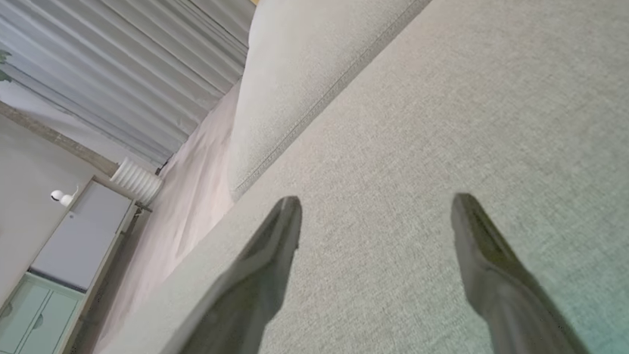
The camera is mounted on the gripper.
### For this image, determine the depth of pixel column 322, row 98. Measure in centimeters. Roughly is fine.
56

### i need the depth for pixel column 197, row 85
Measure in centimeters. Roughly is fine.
377

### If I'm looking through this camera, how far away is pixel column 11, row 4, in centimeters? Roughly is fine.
332

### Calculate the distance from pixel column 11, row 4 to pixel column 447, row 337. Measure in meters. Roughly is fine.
4.31

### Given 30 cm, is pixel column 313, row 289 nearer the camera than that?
yes

